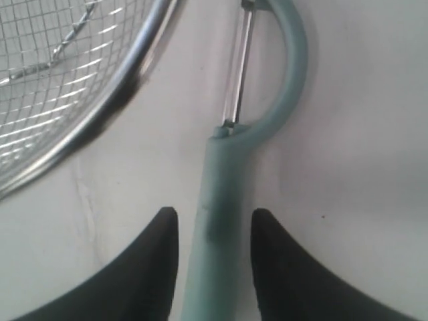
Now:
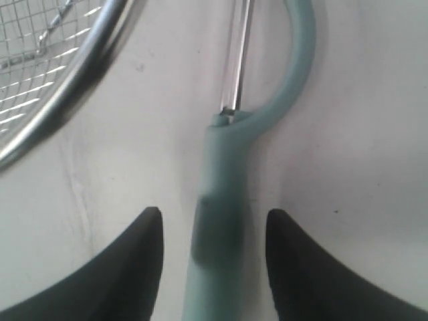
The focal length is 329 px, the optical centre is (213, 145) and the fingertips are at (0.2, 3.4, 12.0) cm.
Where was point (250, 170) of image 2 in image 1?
[248, 177]
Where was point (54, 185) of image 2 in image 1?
[62, 189]
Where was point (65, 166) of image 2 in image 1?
[72, 172]
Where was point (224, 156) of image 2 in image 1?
[225, 166]
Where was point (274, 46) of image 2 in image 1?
[270, 66]
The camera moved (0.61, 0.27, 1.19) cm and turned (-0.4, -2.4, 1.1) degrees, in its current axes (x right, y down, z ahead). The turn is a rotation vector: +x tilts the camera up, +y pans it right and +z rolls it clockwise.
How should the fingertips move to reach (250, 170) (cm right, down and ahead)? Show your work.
In image 1: (248, 177)
Lens distortion: small, but the parallax is too slight for a reliable depth
Estimated depth ~ 13.2 cm
Right of the camera = (x - centre x) * depth / focal length = (250 - 213) * 13.2 / 329 = 1.5 cm
Down from the camera = (y - centre y) * depth / focal length = (170 - 145) * 13.2 / 329 = 1.0 cm
Offset = (right, down, depth) - fingertips = (1.5, 1.0, 13.2) - (0.2, 3.4, 12.0) = (1.3, -2.4, 1.2) cm
Is that point where the fingertips would close? no
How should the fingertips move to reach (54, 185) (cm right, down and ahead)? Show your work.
In image 1: (62, 189)
Lens distortion: small
With the camera's turn undone = (62, 189) rotated by (0.4, 2.4, -1.1) degrees = (79, 189)
Shift in x = 79 - 54 = 25 px
Pixels from centre = 79 - 213 = -134 px
Depth = (focal length * move right - pixels from centre * move ahead) / shift = (329 * 0.61 - (-134) * 1.19) / 25 = (200.69 - (-159.46)) / 25 = 360.15 / 25 = 14.4 cm
Right of the camera = (x - centre x) * depth / focal length = (54 - 213) * 14.4 / 329 = -7.0 cm
Down from the camera = (y - centre y) * depth / focal length = (185 - 145) * 14.4 / 329 = 1.8 cm
Offset = (right, down, depth) - fingertips = (-7.0, 1.8, 14.4) - (0.2, 3.4, 12.0) = (-7.2, -1.6, 2.4) cm
Is that point where the fingertips would close? no
